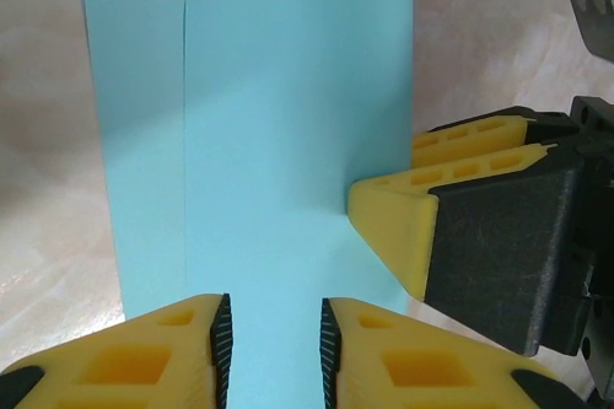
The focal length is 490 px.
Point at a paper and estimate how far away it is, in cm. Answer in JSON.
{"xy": [135, 31], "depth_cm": 12.6}
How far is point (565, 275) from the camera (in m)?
0.133
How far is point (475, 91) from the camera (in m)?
0.234
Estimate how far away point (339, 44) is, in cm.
16.3
